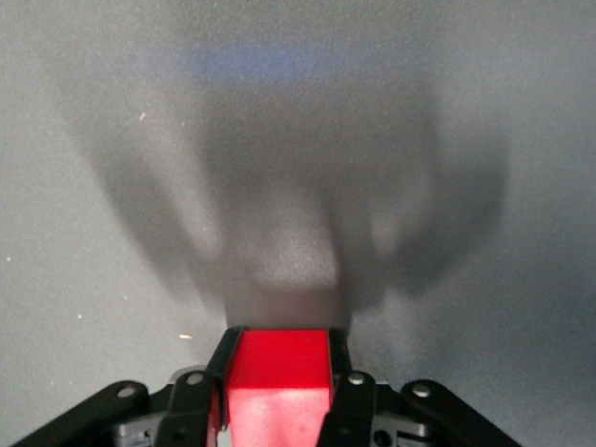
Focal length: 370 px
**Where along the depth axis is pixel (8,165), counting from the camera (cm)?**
12.5 cm

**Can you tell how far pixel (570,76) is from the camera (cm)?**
11.4 cm

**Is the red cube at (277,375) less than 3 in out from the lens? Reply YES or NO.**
NO

